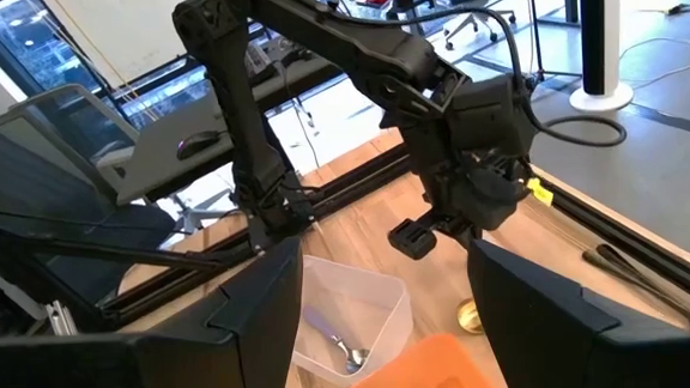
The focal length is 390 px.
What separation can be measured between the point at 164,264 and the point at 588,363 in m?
0.704

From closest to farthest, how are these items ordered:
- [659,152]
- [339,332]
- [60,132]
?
[339,332]
[659,152]
[60,132]

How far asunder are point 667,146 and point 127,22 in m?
3.200

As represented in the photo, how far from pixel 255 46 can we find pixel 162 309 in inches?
36.04

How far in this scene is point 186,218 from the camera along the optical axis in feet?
7.399

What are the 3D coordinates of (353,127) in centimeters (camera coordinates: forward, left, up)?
(289.8, -7.1, 49.8)

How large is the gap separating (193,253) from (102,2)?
2.612 m

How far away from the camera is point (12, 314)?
2590 mm

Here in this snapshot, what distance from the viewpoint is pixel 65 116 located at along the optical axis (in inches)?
74.59

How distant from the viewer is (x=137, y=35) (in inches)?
105.10

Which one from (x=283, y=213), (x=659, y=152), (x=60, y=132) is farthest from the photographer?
(x=60, y=132)

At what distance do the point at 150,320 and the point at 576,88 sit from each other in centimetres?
248.8

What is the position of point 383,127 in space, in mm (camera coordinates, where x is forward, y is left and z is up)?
(426, -43, 73)

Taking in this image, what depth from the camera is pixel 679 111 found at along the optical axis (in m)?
1.801

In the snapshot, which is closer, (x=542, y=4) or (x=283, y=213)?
(x=283, y=213)

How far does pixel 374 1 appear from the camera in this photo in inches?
95.78

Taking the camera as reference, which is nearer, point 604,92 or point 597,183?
point 597,183

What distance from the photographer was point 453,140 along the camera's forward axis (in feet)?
1.266

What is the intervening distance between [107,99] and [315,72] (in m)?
2.437

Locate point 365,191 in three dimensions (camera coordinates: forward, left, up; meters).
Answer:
(0.730, -0.040, 0.006)

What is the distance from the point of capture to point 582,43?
6.419 feet

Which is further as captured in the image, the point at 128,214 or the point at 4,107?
the point at 4,107

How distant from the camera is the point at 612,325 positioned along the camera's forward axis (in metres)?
0.061
